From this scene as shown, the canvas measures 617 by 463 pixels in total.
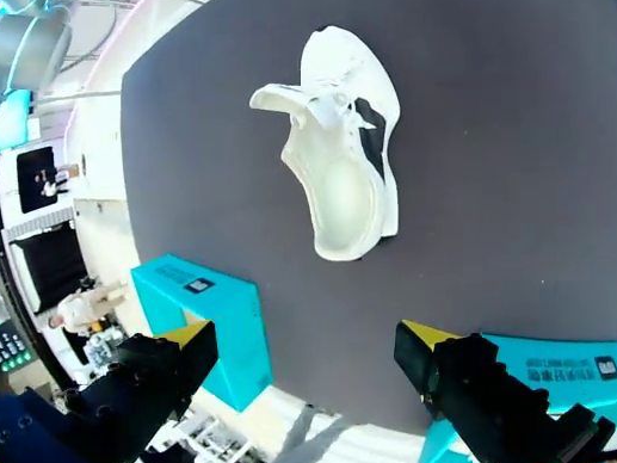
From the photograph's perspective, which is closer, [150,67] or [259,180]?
[259,180]

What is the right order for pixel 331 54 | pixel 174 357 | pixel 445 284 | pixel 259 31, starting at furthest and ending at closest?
pixel 259 31 > pixel 445 284 > pixel 331 54 > pixel 174 357

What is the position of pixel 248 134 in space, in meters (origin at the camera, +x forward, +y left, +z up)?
(0.400, 0.102, 0.166)

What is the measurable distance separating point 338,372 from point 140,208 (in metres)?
0.76

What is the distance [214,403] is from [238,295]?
13.796 feet

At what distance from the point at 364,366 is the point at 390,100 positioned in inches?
17.03

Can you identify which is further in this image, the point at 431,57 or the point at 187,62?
the point at 187,62

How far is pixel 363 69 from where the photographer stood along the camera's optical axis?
23.2 centimetres

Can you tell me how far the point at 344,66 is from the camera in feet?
0.73

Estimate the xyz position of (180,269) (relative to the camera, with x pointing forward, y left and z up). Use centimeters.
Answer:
(56.2, 31.4, -9.3)

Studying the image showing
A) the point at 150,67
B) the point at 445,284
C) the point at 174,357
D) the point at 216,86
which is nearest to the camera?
the point at 174,357

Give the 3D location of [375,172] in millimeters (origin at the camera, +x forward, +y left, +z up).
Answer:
(240, -66, 59)

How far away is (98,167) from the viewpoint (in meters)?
3.21

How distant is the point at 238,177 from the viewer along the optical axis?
43.8cm

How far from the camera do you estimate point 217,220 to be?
499mm

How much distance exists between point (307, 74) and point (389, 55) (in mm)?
116

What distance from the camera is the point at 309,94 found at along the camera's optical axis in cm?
16.8

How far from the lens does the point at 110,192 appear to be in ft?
9.89

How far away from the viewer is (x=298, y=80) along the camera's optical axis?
1.075ft

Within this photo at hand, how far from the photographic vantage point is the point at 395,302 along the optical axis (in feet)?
1.15

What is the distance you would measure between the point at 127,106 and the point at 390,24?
854 millimetres

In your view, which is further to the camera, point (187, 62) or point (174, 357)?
point (187, 62)

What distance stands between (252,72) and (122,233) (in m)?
3.92
